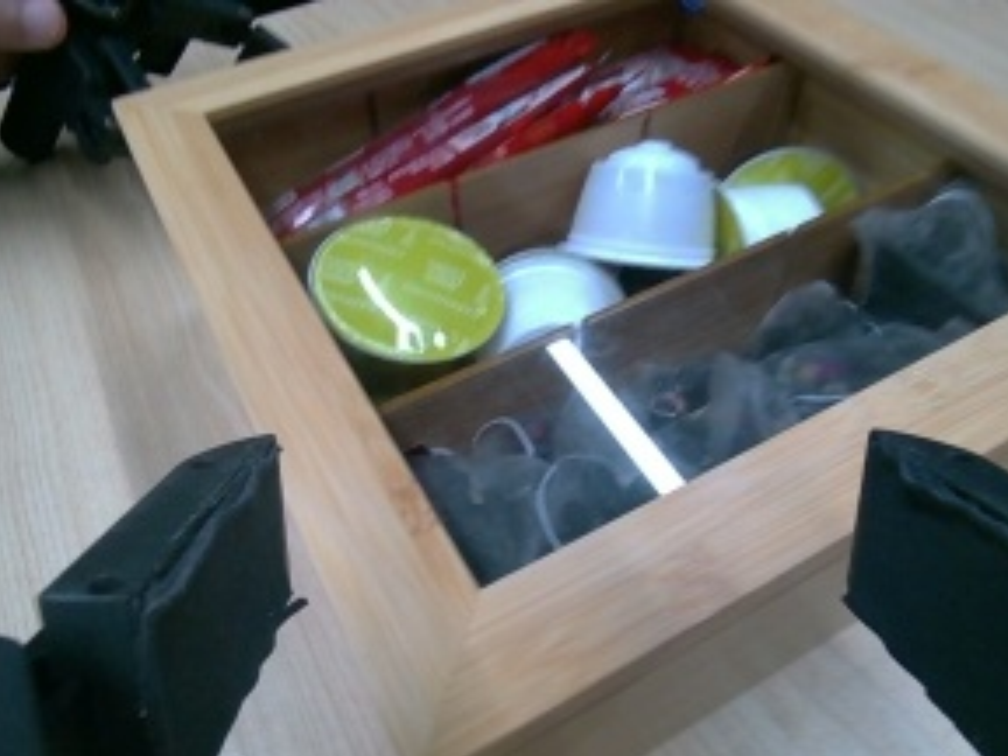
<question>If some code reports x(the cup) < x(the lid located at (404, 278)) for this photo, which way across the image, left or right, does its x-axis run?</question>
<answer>left</answer>
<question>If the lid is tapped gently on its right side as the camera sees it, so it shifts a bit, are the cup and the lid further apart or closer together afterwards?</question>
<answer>further apart</answer>
